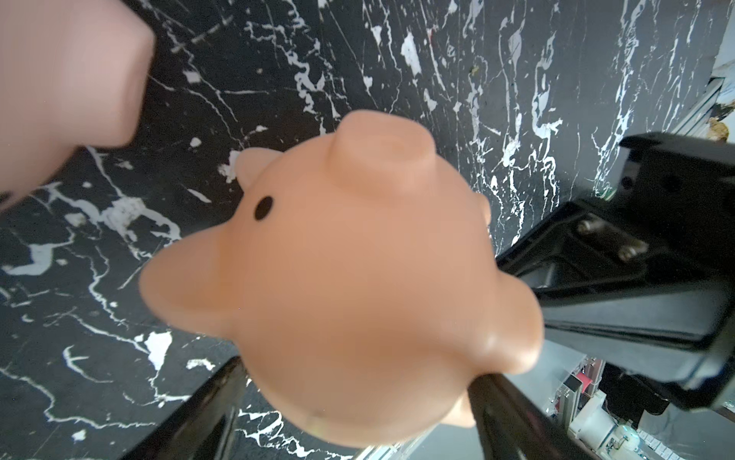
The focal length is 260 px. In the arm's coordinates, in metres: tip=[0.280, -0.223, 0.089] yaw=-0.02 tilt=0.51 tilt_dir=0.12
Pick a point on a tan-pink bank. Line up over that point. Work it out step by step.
Tan-pink bank: pixel (75, 46)
Where the gripper would land: (359, 371)
Error right in the image ≈ -0.052 m
Error up in the image ≈ 0.093 m
Image right, in the arm's axes = (cos(yaw), sin(yaw)) = (cos(-0.02), sin(-0.02)) = (1.000, -0.020)
Image up, in the arm's axes = (-sin(yaw), cos(yaw)) = (0.020, 1.000)
Move = error right · image right + error up · image up = -0.052 · (1.000, -0.020) + 0.093 · (0.020, 1.000) = (-0.050, 0.094) m
New position = tip + move = (0.280, -0.223) + (-0.050, 0.094) = (0.230, -0.129) m
Distance to move = √((-0.050)² + 0.094²) = 0.106 m
Lined up already (within 0.02 m)? 0.106 ≥ 0.02, so no
